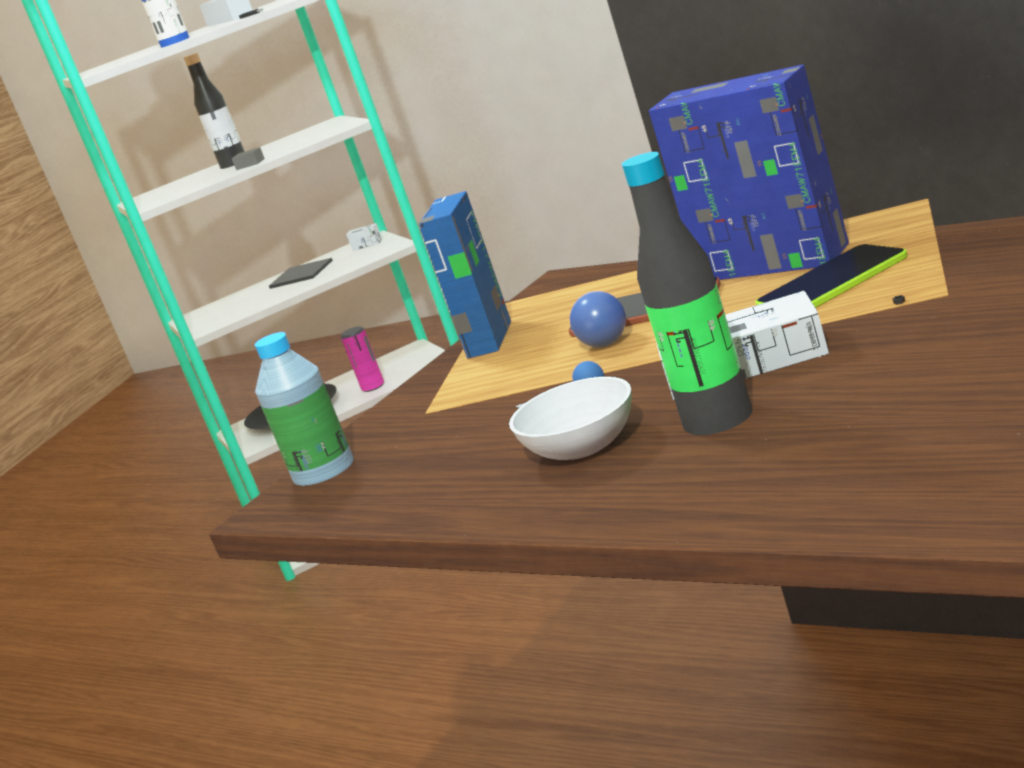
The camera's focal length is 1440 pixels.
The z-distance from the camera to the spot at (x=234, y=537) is 4.3 ft.
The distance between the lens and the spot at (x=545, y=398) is 4.2 ft.
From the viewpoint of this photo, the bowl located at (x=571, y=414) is 4.2 ft away.
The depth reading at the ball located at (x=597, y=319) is 4.7 ft.
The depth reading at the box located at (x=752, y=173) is 4.8 ft.
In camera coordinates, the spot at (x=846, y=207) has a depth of 6.1 ft.
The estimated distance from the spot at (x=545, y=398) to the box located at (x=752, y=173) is 1.2 ft.
